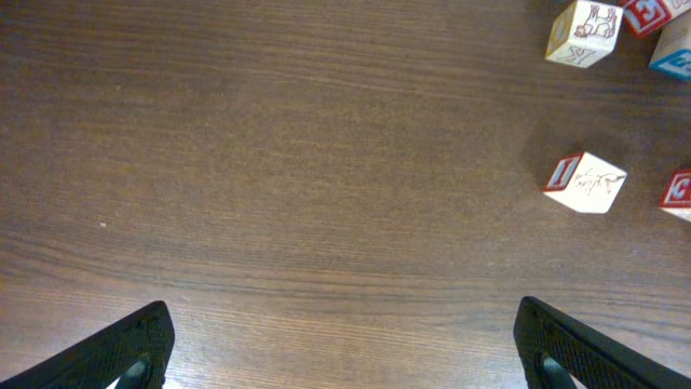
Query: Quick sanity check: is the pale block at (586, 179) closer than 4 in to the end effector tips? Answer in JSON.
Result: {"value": false}
